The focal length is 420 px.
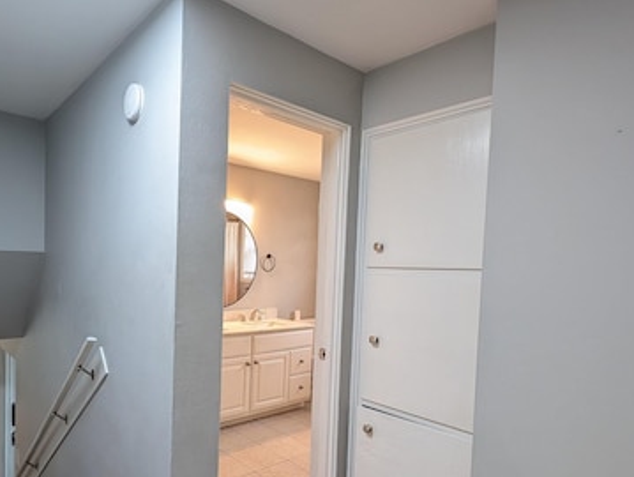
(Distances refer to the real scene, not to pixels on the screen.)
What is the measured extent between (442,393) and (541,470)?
1.46 ft

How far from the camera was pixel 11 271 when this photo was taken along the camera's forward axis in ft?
8.36

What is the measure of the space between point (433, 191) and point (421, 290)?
1.37 feet

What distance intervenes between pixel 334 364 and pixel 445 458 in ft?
1.93

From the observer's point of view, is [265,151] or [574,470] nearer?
[574,470]

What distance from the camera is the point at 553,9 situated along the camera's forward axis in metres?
1.55

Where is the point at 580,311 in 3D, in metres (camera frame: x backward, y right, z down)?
(-1.39, 0.74, 0.23)

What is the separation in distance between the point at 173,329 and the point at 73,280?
1207 millimetres

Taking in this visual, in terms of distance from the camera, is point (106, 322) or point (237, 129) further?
point (237, 129)

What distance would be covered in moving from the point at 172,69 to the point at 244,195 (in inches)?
104

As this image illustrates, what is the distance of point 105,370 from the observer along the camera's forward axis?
175 centimetres

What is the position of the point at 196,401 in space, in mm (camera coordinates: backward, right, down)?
(-1396, -443, 598)

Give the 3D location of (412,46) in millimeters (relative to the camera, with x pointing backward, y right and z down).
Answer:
(-1986, 362, -795)

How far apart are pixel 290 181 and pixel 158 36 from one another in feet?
9.88

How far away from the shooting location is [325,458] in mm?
2000

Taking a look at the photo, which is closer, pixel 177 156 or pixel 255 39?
pixel 177 156

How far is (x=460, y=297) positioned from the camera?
1.79 metres

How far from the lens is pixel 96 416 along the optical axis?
182cm

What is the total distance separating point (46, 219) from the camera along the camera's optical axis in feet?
8.35

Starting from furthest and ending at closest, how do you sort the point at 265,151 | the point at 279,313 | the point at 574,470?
the point at 279,313, the point at 265,151, the point at 574,470

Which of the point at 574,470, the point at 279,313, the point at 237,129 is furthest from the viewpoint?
the point at 279,313

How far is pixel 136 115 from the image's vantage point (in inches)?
62.6

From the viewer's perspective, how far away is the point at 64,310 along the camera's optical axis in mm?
2250
